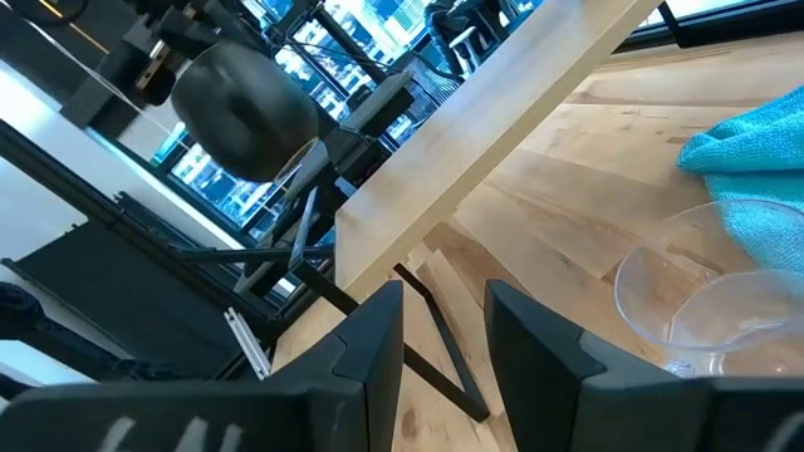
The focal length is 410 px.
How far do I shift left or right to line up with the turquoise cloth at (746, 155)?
Right 0.204 m.
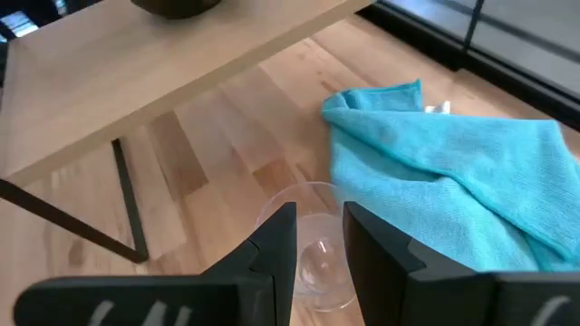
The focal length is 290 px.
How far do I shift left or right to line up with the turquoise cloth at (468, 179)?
Right 0.131 m.
